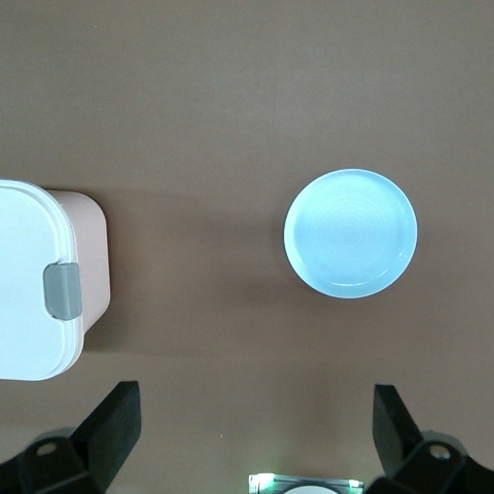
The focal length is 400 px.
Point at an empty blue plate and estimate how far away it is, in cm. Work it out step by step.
Position in the image: (351, 234)
Edge pixels: (284, 234), (417, 234)
Span in pixels = 417 - 284 = 133 px
Physical span ~ 18.6 cm
Depth = focal length * physical span / span in pixels = 400 * 18.6 / 133 = 55.9 cm
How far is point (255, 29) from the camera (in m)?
0.519
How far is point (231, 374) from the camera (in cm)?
63.1
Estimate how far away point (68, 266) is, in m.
0.438
